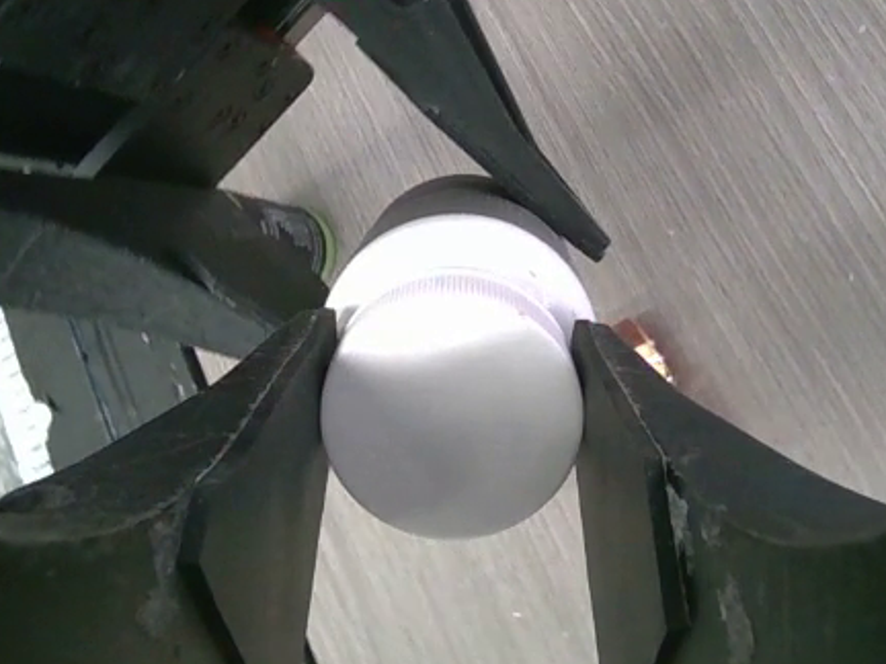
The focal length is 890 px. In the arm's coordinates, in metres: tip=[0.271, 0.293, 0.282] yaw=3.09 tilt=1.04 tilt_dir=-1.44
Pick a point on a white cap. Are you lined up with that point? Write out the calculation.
White cap: pixel (452, 390)
Where the gripper would land if lowered straight down: (448, 334)
Error right in the picture ≈ 0.007 m
Error up in the picture ≈ -0.009 m
Picture right, in the arm's axes = (cos(yaw), sin(yaw)) = (cos(3.09), sin(3.09)) = (-0.999, 0.052)
Picture up, in the arm's axes = (-sin(yaw), cos(yaw)) = (-0.052, -0.999)
Move = error right × picture right + error up × picture up = 0.007 × (-0.999, 0.052) + (-0.009) × (-0.052, -0.999) = (-0.007, 0.009) m
New position = tip + move = (0.271, 0.293) + (-0.007, 0.009) = (0.264, 0.302) m
Length of the move = √((-0.007)² + 0.009²) = 0.011 m
Lined up (within 0.02 m)? 0.011 < 0.02, so yes
